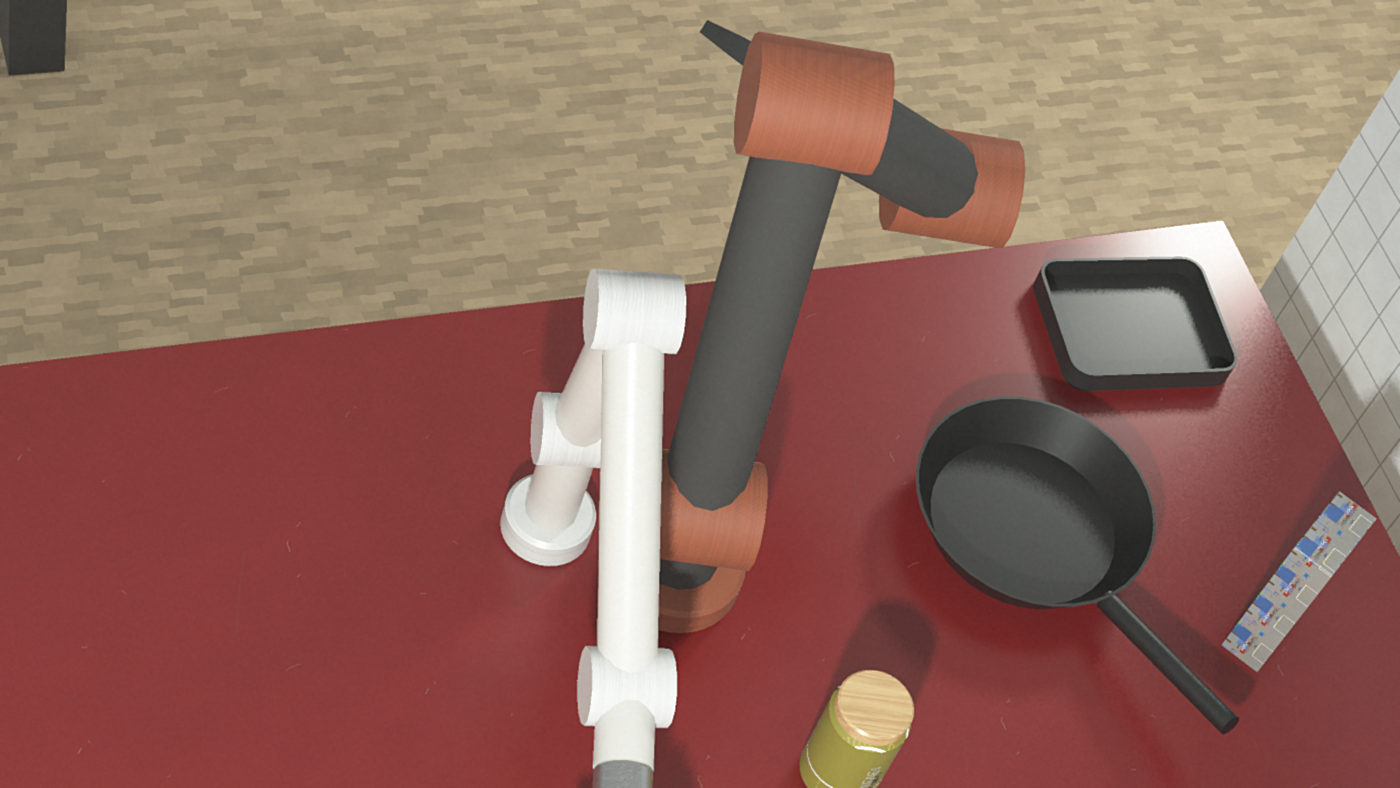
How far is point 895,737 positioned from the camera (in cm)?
216.6

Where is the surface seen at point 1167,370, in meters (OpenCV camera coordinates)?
(0.474, -0.024, 2.608)

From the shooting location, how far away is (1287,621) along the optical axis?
7.799 ft

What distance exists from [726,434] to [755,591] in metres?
0.25

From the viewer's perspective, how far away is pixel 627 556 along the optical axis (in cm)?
204.0

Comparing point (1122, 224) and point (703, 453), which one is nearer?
point (703, 453)

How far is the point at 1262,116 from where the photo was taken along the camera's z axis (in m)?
4.13

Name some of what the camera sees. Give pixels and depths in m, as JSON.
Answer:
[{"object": "tray", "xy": [1134, 323], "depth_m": 2.669}, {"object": "pan", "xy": [1047, 519], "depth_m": 2.491}]

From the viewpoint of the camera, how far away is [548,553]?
2317 millimetres

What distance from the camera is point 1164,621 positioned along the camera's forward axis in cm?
245.5

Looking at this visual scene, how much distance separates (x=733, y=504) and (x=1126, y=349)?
1.964 ft

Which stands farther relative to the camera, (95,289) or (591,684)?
(95,289)

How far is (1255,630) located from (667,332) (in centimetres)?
73.5

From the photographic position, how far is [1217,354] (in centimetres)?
266.9

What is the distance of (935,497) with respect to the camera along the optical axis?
2.48 meters

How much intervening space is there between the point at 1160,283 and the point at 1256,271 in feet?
4.17

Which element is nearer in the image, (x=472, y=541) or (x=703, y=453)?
(x=703, y=453)

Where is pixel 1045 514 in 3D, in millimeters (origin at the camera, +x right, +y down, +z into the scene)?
(335, 117, 2494)
